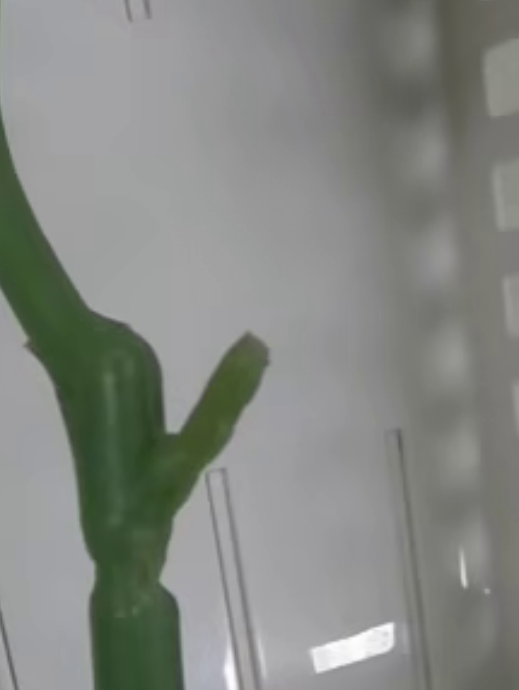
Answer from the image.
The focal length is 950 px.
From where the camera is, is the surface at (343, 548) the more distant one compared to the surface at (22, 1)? yes
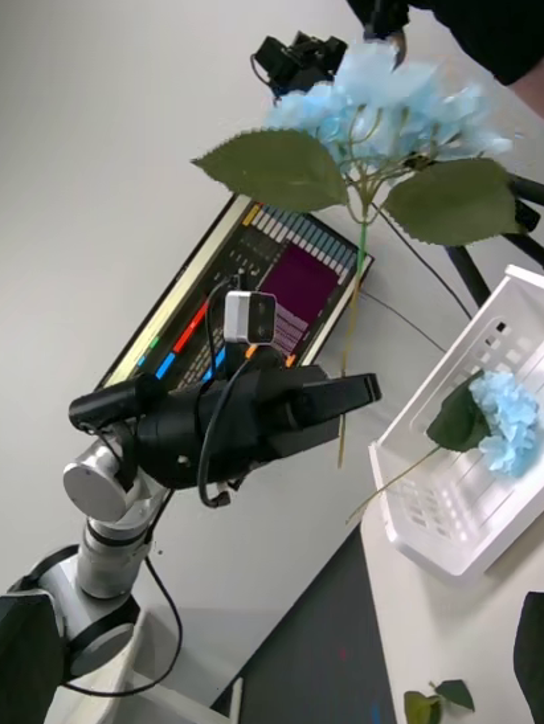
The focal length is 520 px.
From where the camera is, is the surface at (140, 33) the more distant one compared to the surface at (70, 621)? yes
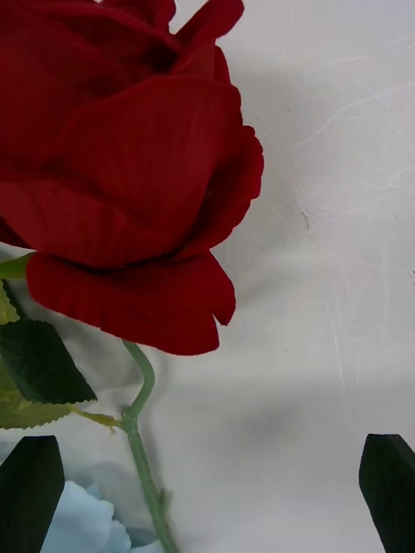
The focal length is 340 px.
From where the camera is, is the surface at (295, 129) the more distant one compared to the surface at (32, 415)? no
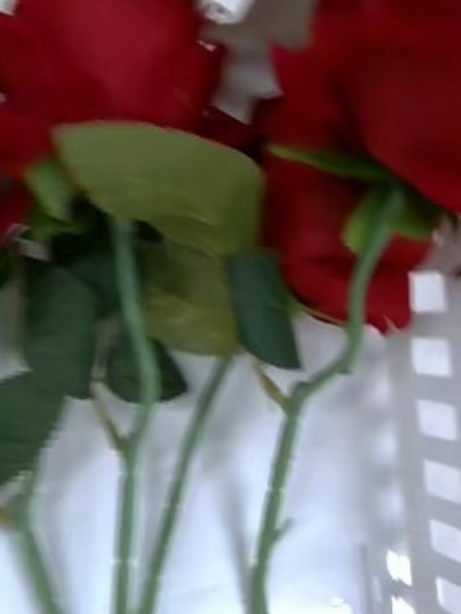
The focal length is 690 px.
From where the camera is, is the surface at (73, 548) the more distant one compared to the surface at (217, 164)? yes
